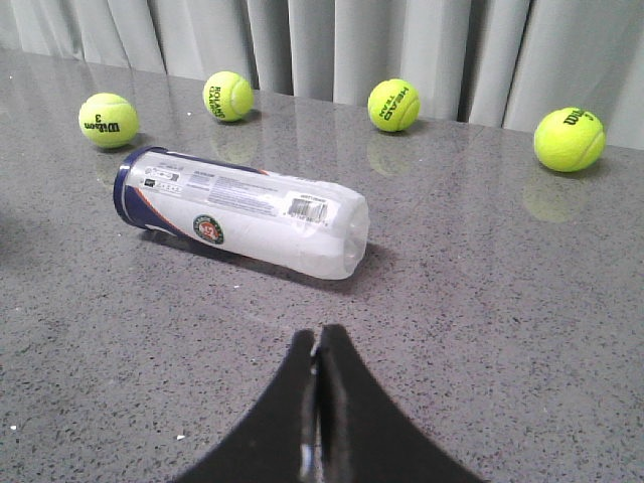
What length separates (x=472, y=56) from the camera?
0.65 metres

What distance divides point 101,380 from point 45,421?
1.45 inches

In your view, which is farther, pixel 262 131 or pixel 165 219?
pixel 262 131

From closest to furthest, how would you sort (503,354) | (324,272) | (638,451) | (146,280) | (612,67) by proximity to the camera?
1. (638,451)
2. (503,354)
3. (324,272)
4. (146,280)
5. (612,67)

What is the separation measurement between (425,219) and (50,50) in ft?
3.19

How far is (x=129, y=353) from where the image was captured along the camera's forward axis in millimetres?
342

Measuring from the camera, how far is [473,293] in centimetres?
37.9

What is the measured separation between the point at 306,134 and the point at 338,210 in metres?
0.32

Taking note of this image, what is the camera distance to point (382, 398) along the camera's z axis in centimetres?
8.2

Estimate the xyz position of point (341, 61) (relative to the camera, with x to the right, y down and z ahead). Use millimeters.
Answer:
(33, -245, 724)

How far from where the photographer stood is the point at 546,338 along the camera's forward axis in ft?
1.11

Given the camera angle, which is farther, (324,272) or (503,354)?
(324,272)

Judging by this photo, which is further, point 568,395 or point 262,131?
point 262,131

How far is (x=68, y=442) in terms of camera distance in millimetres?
285

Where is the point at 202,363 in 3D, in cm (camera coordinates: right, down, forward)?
(-7.7, 8.9, 33.0)

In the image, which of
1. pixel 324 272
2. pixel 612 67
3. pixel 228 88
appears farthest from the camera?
pixel 228 88

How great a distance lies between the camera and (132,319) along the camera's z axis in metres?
0.37

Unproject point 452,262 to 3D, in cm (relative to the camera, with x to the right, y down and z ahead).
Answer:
(11.1, 2.7, 41.4)

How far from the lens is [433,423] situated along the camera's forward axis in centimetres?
28.6

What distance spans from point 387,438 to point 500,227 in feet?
1.36

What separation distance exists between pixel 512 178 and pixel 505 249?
0.447 feet

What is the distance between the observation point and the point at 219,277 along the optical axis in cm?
40.8

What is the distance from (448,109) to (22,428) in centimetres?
59.7
